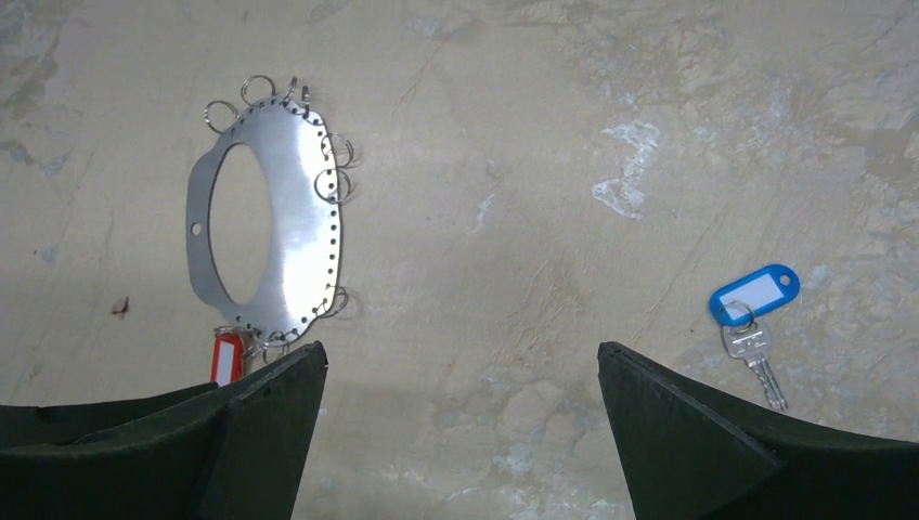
Input: If the left half of the photo were blacked out, could you still see the silver key seen at (748,340)?
Output: yes
Input: Is the red tag seen at (228,341)'s center x pixel coordinate greater than the blue-tagged key seen at (767,287)'s?
Output: no
Input: Loading items starting from the right side of the image, is the red tag seen at (228,341) loaded before or after the blue-tagged key seen at (767,287)?
Output: after
